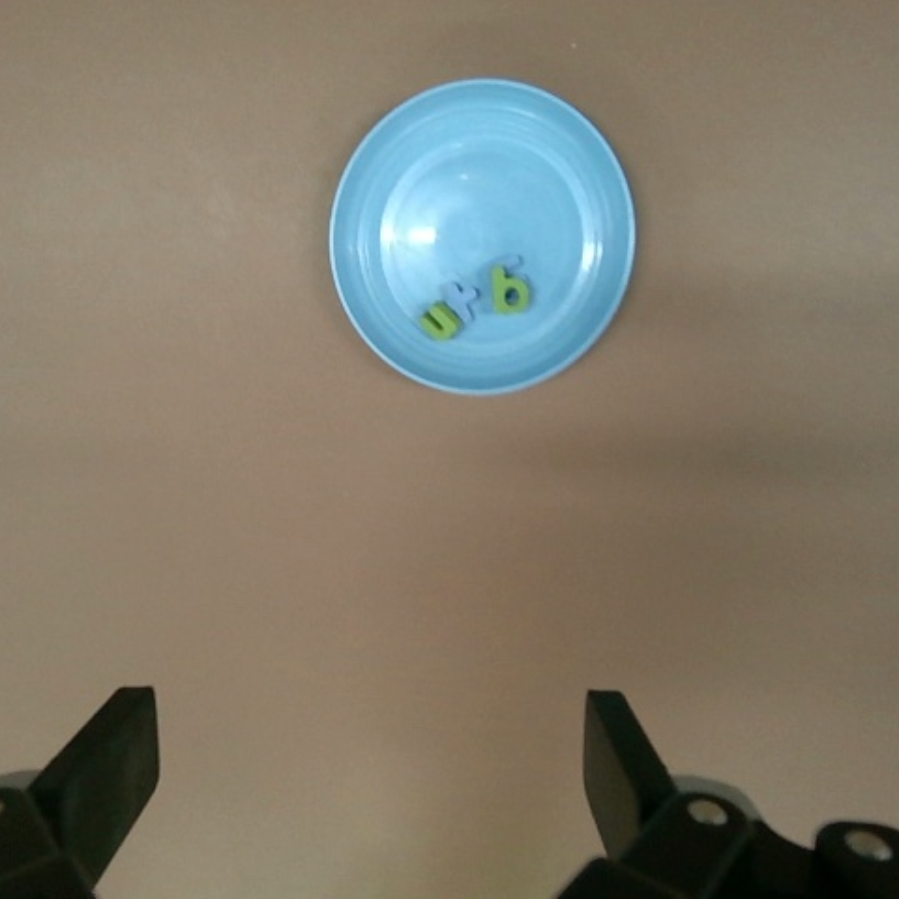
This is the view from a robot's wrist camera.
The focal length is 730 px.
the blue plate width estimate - 19.9 cm.
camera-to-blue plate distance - 48.5 cm.
